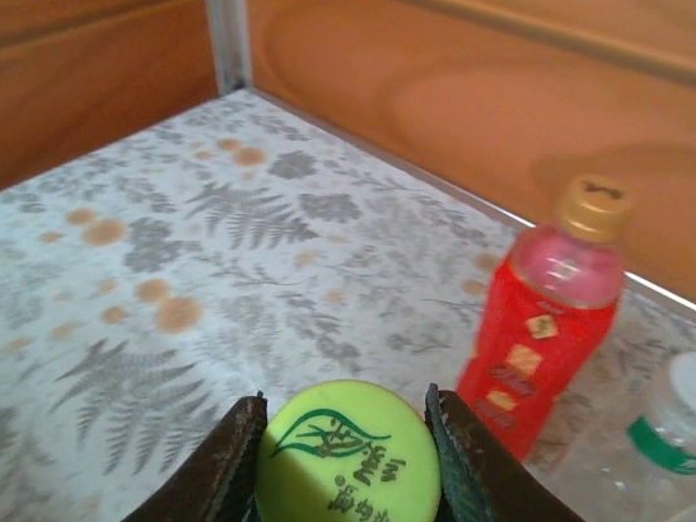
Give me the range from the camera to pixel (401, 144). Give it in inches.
25.6

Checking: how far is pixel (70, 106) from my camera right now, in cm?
63.0

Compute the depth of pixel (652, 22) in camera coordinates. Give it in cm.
40.2

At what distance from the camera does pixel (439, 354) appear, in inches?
16.5

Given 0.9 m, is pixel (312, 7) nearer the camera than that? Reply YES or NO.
YES

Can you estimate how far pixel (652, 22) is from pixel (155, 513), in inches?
19.3

